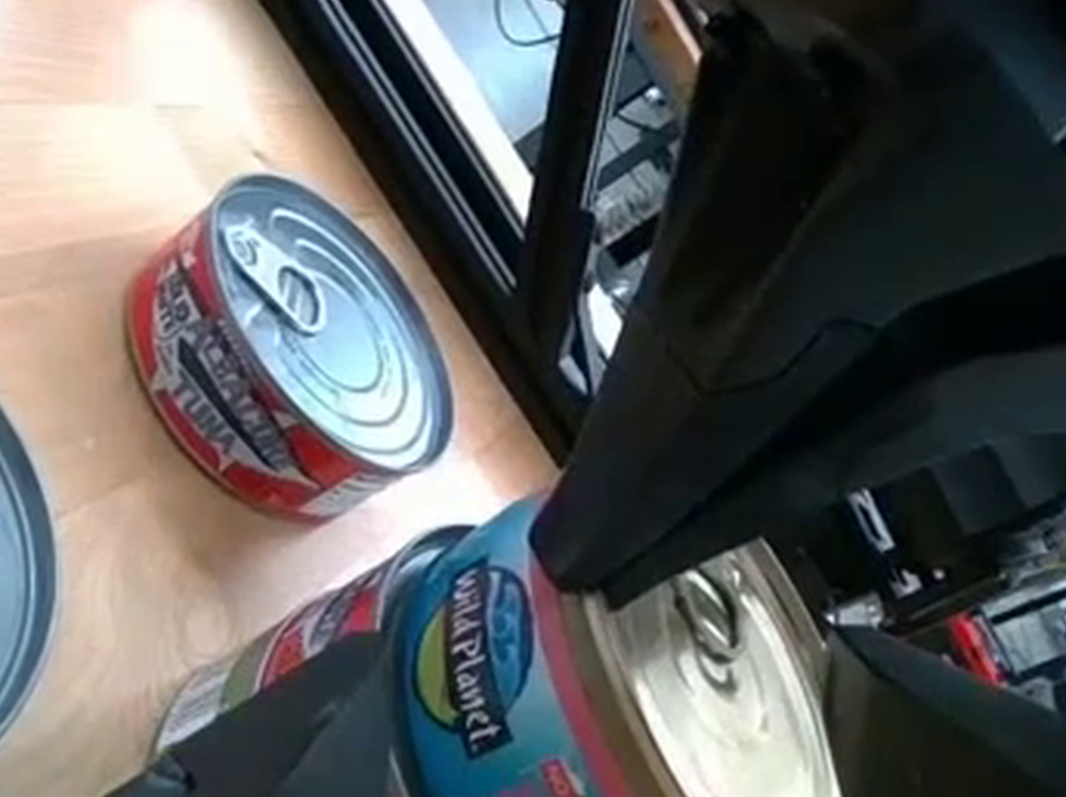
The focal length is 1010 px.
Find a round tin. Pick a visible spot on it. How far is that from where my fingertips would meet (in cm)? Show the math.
Where the fingertips would meet: at (589, 683), depth ≈ 10.9 cm
Round tin: at (291, 369), depth ≈ 23.6 cm
Forward = object depth − fingertip depth = 23.6 − 10.9 = 12.7 cm
Right of the fingertips ≈ -5.8 cm
Down from the fingertips ≈ -5.2 cm
Straight-line distance = √(forward² + right² + down²) = √(12.7² + (-5.8)² + (-5.2)²) = 14.9 cm
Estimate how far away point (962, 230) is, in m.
0.099
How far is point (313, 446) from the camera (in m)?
0.235
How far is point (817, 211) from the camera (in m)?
0.104
